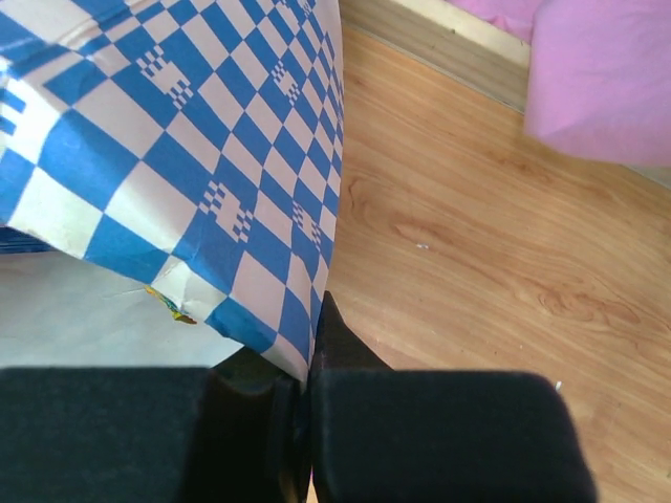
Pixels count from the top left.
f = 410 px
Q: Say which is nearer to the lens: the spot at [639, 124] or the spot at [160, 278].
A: the spot at [160, 278]
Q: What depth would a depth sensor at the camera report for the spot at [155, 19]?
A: 3.2 in
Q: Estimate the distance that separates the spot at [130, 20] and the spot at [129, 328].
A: 9.3 in
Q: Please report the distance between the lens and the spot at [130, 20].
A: 2.9 in
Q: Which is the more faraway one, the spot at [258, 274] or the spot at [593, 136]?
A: the spot at [593, 136]
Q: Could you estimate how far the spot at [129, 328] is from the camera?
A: 10.6 in
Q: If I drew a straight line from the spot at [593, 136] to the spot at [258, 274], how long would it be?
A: 7.8 in
